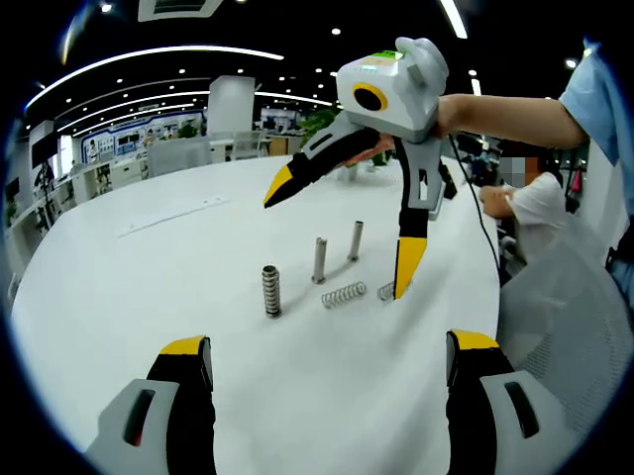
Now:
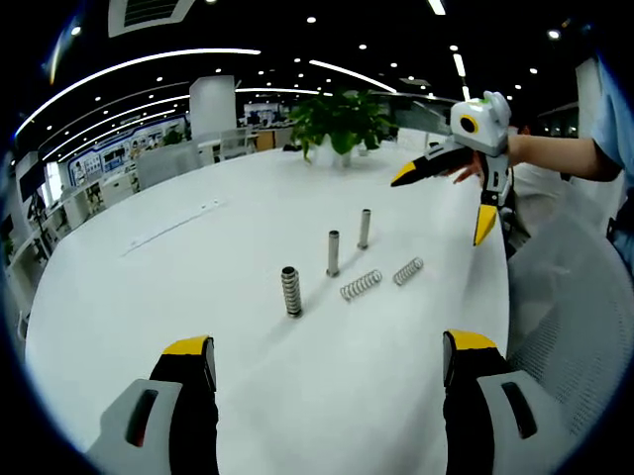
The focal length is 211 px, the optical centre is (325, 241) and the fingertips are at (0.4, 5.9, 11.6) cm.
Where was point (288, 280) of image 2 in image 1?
[269, 278]
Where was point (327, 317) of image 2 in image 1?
[307, 322]
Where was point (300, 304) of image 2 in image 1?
[279, 304]
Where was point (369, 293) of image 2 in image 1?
[351, 303]
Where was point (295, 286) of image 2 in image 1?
[275, 285]
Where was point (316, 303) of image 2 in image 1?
[297, 307]
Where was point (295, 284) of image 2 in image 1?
[275, 283]
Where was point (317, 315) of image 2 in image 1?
[297, 319]
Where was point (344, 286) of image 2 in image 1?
[326, 294]
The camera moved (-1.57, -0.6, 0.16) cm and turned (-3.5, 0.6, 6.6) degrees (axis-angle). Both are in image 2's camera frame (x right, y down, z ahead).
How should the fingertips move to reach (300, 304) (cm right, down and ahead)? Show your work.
In image 1: (279, 304)
Lens distortion: small
Without the rotation = (279, 304) rotated by (3.5, -0.6, -6.6) degrees = (284, 295)
Disparity in x = 284 - 300 = -16 px
Pixels from centre = 284 - 325 = -41 px
Depth = (focal length × move right - pixels from centre × move ahead) / disparity = (211 × (-1.57) - (-41) × 0.16) / (-16) = (-331.27 - (-6.56)) / (-16) = -324.71 / (-16) = 20.3 cm
Right of the camera ≈ -2.5 cm
Down from the camera ≈ 6.3 cm
Offset = (right, down, depth) - fingertips = (-2.5, 6.3, 20.3) - (0.4, 5.9, 11.6) = (-2.9, 0.4, 8.7) cm
Between the fingers? no
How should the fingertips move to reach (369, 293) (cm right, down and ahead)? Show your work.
In image 1: (351, 303)
Lens distortion: small
Without the rotation = (351, 303) rotated by (3.5, -0.6, -6.6) degrees = (354, 286)
Disparity in x = 354 - 369 = -15 px
Pixels from centre = 354 - 325 = 29 px
Depth = (focal length × move right - pixels from centre × move ahead) / disparity = (211 × (-1.57) - 29 × 0.16) / (-15) = (-331.27 - 4.64) / (-15) = -335.91 / (-15) = 22.4 cm
Right of the camera ≈ 4.8 cm
Down from the camera ≈ 5.7 cm
Offset = (right, down, depth) - fingertips = (4.8, 5.7, 22.4) - (0.4, 5.9, 11.6) = (4.4, -0.2, 10.8) cm
Between the fingers? no
